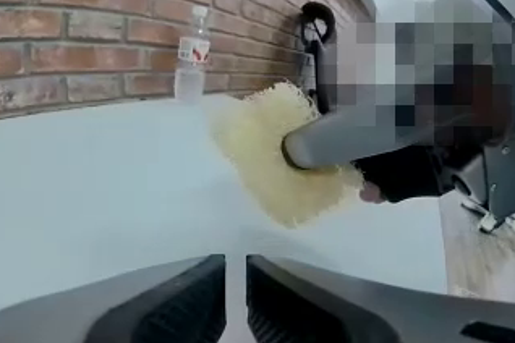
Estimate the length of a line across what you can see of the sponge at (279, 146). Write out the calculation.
Actual size ≈ 8.3 cm
Opposite edges: (246, 97), (323, 211)
Apparent size = √((323 − 246)² + (211 − 97)²) = 138 px
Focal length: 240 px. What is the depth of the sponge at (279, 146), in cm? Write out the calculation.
Depth = focal length × actual size / apparent size = 240 × 8.3 / 138 = 14.4 cm
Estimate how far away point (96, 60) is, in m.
0.428
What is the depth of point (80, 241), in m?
0.165
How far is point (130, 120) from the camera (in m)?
0.423
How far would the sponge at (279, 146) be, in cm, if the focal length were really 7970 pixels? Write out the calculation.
Depth = focal length × actual size / apparent size = 7970 × 8.3 / 138 = 479.4 cm
